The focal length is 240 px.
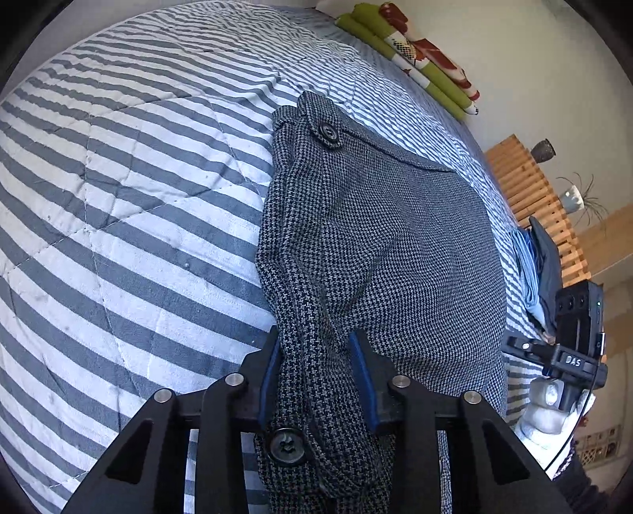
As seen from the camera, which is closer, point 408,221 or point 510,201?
point 408,221

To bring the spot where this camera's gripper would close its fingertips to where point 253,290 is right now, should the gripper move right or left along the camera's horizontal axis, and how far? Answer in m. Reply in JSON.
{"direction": "left", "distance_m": 0.042}

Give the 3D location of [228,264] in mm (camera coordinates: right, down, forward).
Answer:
(-60, -1, 154)

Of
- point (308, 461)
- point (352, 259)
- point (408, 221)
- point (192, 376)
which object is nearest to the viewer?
point (308, 461)

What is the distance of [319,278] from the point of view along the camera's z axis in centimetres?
14.4

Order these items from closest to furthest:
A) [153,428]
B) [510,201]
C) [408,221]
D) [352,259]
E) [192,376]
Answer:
[153,428] < [192,376] < [352,259] < [408,221] < [510,201]

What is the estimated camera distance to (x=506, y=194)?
47.14 inches

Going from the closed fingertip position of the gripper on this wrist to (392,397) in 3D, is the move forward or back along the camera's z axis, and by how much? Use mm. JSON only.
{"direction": "back", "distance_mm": 60}

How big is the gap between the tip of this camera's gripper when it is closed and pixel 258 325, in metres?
0.043

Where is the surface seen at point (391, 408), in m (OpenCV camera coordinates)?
(0.024, 0.046, 0.066)

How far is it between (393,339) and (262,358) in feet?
0.316

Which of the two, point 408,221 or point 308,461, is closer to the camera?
point 308,461

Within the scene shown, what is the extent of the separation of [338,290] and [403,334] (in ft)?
0.191

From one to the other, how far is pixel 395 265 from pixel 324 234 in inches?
2.41

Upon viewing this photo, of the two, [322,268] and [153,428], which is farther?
[322,268]

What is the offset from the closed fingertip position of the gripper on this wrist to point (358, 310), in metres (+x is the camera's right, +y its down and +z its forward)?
(0.025, -0.007, 0.019)

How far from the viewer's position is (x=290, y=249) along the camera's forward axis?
0.465 feet

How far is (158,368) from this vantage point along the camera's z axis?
0.110 m

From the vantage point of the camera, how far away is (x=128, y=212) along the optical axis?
129 millimetres

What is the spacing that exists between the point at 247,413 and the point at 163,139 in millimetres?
215

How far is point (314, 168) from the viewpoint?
178 millimetres

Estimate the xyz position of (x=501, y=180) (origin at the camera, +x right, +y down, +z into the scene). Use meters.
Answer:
(1.280, -0.602, 1.273)

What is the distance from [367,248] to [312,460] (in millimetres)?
141

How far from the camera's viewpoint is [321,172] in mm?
181

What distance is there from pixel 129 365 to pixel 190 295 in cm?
6.0

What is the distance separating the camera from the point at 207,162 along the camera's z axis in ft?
0.568

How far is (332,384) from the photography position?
0.105 m
